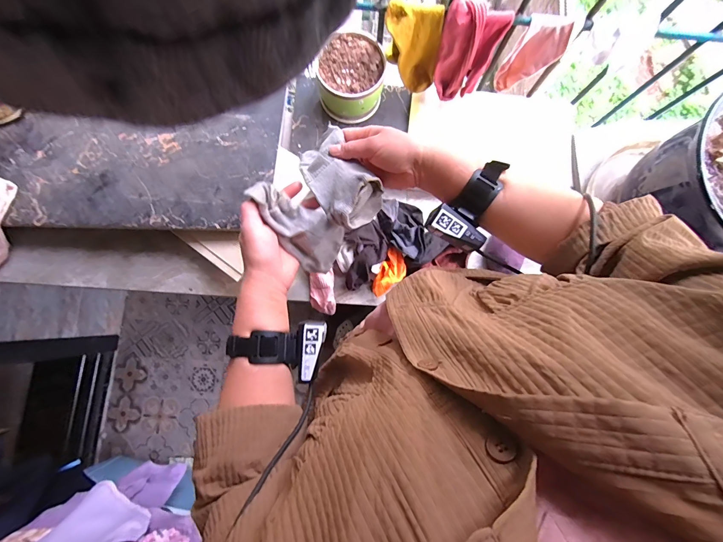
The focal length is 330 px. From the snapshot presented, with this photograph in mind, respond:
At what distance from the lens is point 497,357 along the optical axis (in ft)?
0.726

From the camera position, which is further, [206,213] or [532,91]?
[532,91]

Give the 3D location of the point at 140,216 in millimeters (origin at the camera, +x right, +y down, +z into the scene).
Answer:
(-409, -101, 616)

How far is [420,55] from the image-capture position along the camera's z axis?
1.937 ft

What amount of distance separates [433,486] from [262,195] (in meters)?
0.348

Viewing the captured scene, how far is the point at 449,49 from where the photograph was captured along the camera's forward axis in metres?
0.567

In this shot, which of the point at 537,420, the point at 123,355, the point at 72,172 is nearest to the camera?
the point at 537,420

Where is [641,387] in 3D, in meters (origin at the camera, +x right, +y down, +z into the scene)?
(0.139, 0.058, 0.166)

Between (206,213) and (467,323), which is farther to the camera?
(206,213)

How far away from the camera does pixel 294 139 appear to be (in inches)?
26.63

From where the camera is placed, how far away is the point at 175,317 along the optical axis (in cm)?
135.1

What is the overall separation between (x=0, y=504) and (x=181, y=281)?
0.606m

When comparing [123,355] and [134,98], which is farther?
[123,355]

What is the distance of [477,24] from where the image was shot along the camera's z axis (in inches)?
20.64

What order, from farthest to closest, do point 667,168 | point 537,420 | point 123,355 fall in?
point 123,355, point 667,168, point 537,420

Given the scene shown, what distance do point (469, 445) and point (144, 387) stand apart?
150.3 cm

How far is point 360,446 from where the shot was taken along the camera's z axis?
216 millimetres

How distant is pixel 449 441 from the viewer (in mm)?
193

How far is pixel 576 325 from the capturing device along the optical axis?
0.211m

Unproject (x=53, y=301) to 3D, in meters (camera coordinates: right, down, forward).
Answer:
(-0.955, 0.097, 1.032)

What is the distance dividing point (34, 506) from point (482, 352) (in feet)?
3.440

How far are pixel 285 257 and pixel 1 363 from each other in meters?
1.574
